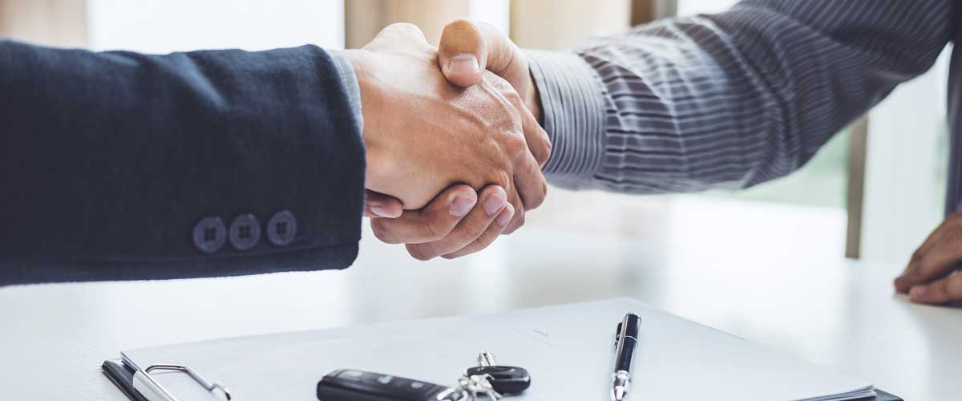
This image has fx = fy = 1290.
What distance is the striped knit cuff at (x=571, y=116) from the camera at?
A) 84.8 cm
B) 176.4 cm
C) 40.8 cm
A

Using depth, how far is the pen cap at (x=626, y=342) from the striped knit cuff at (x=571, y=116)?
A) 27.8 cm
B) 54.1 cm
A

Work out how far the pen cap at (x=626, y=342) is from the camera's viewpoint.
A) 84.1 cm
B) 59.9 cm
B

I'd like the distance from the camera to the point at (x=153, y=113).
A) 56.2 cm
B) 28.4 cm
A

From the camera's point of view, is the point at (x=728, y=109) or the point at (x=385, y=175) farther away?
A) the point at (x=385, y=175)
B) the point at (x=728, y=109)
B

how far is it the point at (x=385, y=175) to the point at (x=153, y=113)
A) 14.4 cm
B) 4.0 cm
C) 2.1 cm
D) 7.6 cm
A

